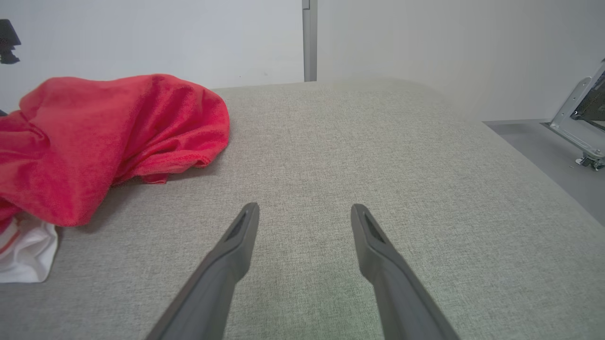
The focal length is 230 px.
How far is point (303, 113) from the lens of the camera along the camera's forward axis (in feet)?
1.00

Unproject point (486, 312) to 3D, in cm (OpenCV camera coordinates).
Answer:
(11.2, 8.7, 13.6)

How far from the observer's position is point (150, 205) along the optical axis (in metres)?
0.19

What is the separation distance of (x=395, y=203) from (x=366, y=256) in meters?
0.13

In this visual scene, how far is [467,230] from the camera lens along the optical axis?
17.6 centimetres

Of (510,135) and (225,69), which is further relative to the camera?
(510,135)

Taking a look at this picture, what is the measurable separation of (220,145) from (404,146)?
0.19 meters

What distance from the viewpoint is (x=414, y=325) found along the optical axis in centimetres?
5.6

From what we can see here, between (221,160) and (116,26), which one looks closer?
(221,160)

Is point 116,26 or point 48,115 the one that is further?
point 116,26

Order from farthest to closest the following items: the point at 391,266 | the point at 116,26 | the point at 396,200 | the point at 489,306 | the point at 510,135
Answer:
1. the point at 510,135
2. the point at 116,26
3. the point at 396,200
4. the point at 489,306
5. the point at 391,266

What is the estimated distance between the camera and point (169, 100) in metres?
0.19

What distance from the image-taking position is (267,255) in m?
0.16

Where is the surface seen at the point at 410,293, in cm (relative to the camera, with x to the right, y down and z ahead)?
(3.0, 3.4, 6.3)

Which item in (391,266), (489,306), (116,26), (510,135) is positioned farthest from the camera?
(510,135)

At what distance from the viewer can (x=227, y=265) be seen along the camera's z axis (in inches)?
2.97

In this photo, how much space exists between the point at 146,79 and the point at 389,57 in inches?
24.55

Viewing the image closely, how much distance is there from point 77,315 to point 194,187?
11.2 centimetres

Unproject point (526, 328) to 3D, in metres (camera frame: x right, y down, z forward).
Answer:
(0.133, 0.094, 0.128)

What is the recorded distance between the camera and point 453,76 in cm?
67.9

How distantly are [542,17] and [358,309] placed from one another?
3.047ft

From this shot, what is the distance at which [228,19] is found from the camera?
512mm

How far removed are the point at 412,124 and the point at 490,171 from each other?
0.10m
